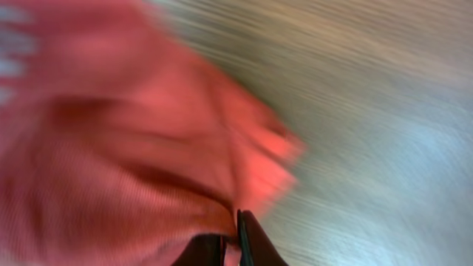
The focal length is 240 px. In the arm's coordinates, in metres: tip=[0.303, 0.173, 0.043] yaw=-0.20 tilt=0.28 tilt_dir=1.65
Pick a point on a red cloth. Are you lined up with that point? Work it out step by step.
Red cloth: pixel (145, 150)
Going straight down, the gripper lands at: (241, 176)
Gap right in the picture ≈ -0.059 m
Gap up in the picture ≈ 0.015 m
Picture right, in the arm's axes = (cos(yaw), sin(yaw)) = (cos(-0.20), sin(-0.20)) = (0.980, -0.199)
Picture up, in the arm's axes = (-sin(yaw), cos(yaw)) = (0.199, 0.980)
Move = gap right · picture right + gap up · picture up = -0.059 · (0.980, -0.199) + 0.015 · (0.199, 0.980) = (-0.055, 0.026) m
Goal = tip + move = (0.303, 0.173) + (-0.055, 0.026) = (0.248, 0.199) m
Distance to move = √((-0.055)² + 0.026²) = 0.061 m
Lined up (within 0.02 m)? 0.061 ≥ 0.02, so no
